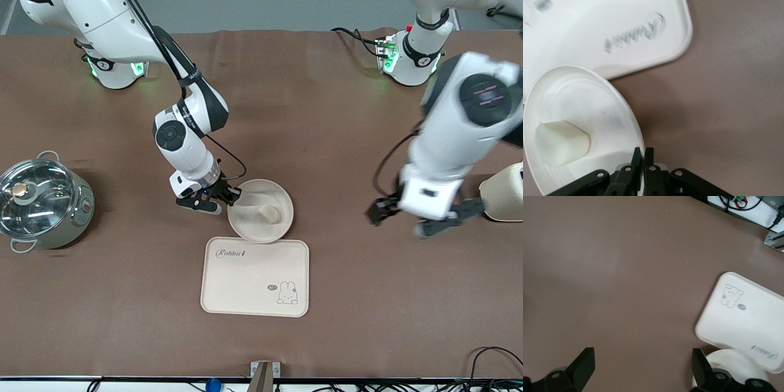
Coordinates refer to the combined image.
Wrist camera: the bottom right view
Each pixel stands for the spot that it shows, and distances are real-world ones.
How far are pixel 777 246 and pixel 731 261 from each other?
127 mm

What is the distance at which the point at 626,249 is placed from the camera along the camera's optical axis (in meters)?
0.48

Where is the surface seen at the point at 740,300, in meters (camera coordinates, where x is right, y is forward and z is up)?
(0.260, 0.495, -0.021)

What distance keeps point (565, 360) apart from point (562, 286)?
0.733 ft

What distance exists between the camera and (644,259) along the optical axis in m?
0.49

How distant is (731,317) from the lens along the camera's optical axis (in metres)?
0.50

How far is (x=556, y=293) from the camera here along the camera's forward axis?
48.5 cm

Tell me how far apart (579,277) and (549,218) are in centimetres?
19.0

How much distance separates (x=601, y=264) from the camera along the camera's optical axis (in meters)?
0.48

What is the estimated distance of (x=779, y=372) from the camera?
0.52 m

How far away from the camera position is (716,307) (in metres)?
0.49

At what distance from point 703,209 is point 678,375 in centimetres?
50.2

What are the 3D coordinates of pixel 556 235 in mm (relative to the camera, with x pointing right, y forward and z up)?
(-282, 479, 168)

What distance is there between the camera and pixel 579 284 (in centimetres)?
48.6
